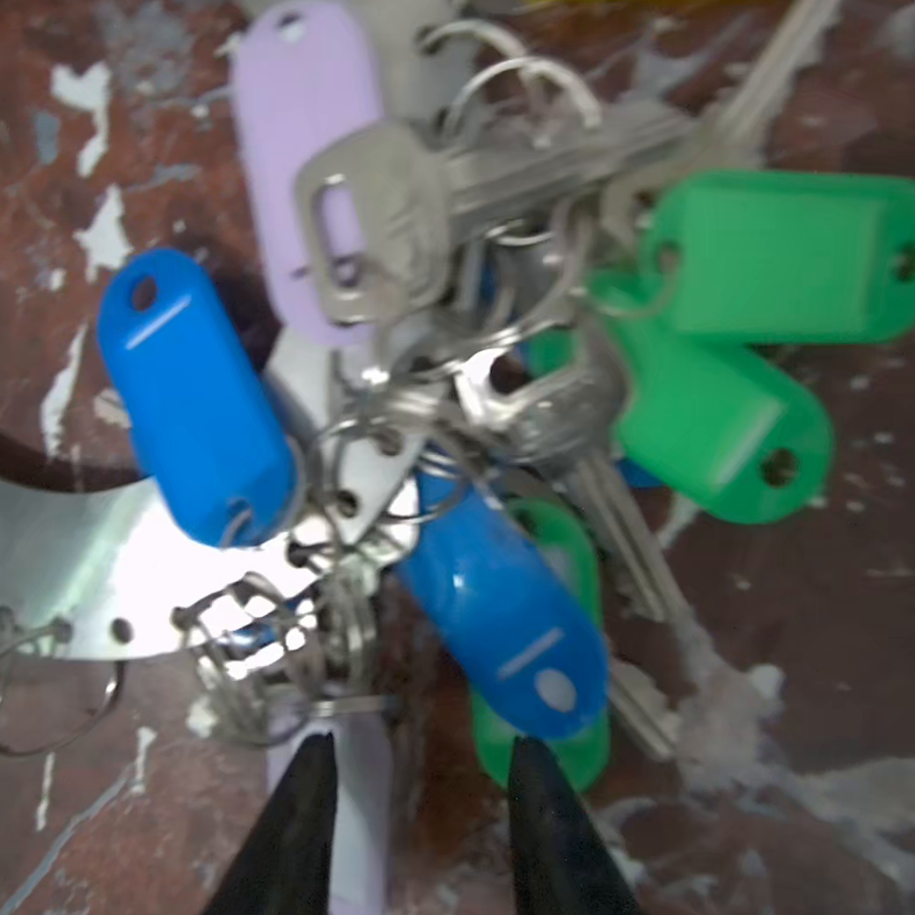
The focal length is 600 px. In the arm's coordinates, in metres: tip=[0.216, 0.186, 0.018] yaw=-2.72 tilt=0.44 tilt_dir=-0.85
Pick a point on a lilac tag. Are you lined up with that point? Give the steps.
Lilac tag: at (361, 814)
Where the gripper would land: (417, 725)
Offset right in the image ≈ -0.008 m
Offset up in the image ≈ -0.012 m
Image right, in the arm's axes = (cos(yaw), sin(yaw)) = (cos(-2.72), sin(-2.72)) = (-0.912, -0.409)
Image up, in the arm's axes = (-sin(yaw), cos(yaw)) = (0.409, -0.912)
Move = offset right * image right + offset up * image up = -0.008 * (-0.912, -0.409) + (-0.012) * (0.409, -0.912) = (0.002, 0.014) m
Target = tip + move = (0.216, 0.186) + (0.002, 0.014) = (0.218, 0.200) m
Distance to move = sqrt(0.002^2 + 0.014^2) = 0.014 m
Lined up (within 0.02 m)? 0.014 < 0.02, so yes
